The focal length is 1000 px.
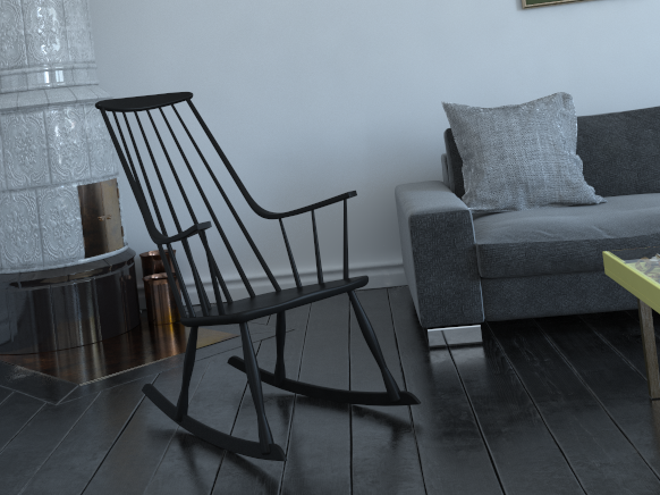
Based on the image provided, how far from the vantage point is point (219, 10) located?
463cm

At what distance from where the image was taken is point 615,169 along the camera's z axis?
168 inches

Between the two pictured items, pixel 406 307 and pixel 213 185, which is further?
pixel 213 185

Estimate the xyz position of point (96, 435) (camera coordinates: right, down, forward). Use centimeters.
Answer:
(-70, 56, 309)

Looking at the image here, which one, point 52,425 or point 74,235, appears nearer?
point 52,425

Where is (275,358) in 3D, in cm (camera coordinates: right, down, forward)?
(-21, 40, 377)

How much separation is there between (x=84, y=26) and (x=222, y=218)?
3.72 feet

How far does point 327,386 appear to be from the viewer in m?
3.37

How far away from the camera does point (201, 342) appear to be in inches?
161

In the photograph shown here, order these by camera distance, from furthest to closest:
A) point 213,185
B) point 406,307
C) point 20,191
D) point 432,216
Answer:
point 213,185 → point 406,307 → point 20,191 → point 432,216

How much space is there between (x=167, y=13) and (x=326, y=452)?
2.58 metres

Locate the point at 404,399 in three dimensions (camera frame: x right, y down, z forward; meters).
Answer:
(0.21, 0.42, 3.02)

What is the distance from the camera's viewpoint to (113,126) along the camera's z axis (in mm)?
4452

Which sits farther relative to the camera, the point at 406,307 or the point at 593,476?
the point at 406,307

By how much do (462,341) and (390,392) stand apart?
726mm

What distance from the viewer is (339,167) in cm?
474

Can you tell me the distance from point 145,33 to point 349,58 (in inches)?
38.8

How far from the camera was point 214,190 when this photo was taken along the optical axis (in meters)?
4.77

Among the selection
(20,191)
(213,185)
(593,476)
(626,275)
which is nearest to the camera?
(593,476)

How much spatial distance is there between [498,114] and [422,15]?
76 centimetres

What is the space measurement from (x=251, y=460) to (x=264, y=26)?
2.45m

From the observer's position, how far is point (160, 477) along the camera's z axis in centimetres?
272

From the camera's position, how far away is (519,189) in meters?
4.02
